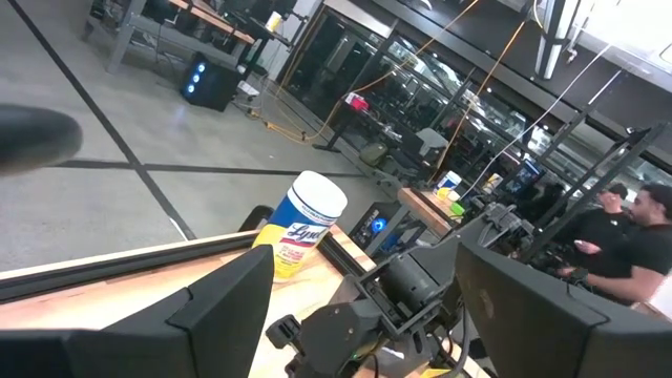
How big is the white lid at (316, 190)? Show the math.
True size: about 10.3 cm
Endpoints: (298, 177), (342, 209)
Apparent size = sqrt((342 - 298)^2 + (209 - 177)^2) = 54 px
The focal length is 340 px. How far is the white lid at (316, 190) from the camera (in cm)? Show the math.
Depth = focal length * true size / apparent size = 340 * 10.3 / 54 = 64.9 cm
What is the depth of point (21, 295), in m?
0.39
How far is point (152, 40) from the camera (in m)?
3.49
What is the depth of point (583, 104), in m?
4.03
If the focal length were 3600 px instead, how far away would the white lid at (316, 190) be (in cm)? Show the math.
Depth = focal length * true size / apparent size = 3600 * 10.3 / 54 = 686.7 cm
